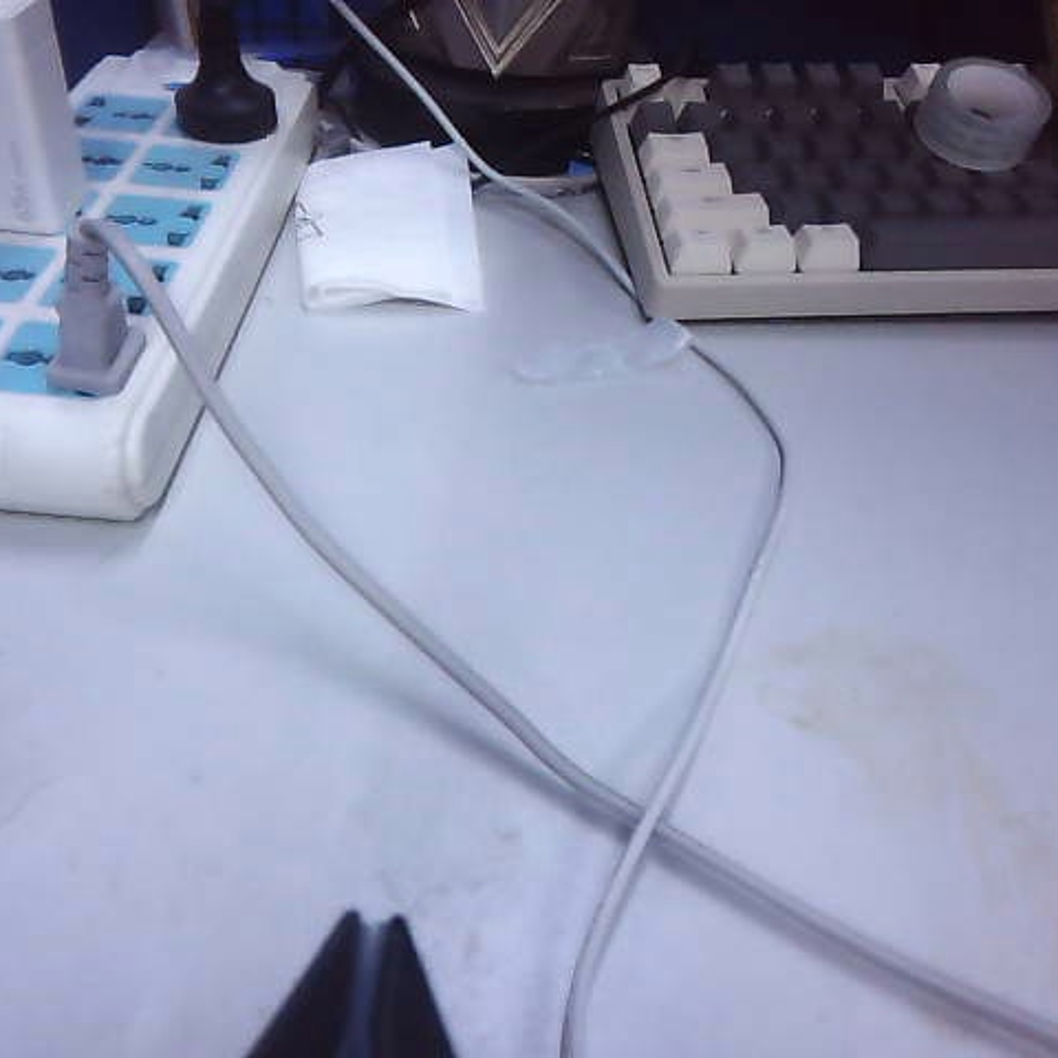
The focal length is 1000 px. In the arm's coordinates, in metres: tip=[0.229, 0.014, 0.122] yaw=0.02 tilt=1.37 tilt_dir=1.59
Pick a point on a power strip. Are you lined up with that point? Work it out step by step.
Power strip: pixel (34, 331)
Spot straight below the gripper: below the picture
Offset right in the picture ≈ -0.122 m
Offset up in the picture ≈ 0.213 m
Picture right, in the arm's axes = (cos(yaw), sin(yaw)) = (cos(0.02), sin(0.02)) = (1.000, 0.020)
Picture up, in the arm's axes = (-sin(yaw), cos(yaw)) = (-0.020, 1.000)
Move = offset right · picture right + offset up · picture up = -0.122 · (1.000, 0.020) + 0.213 · (-0.020, 1.000) = (-0.126, 0.211) m
New position = tip + move = (0.229, 0.014) + (-0.126, 0.211) = (0.103, 0.225) m
Length of the move = √((-0.126)² + 0.211²) = 0.246 m
Lined up (within 0.02 m)? 0.246 ≥ 0.02, so no
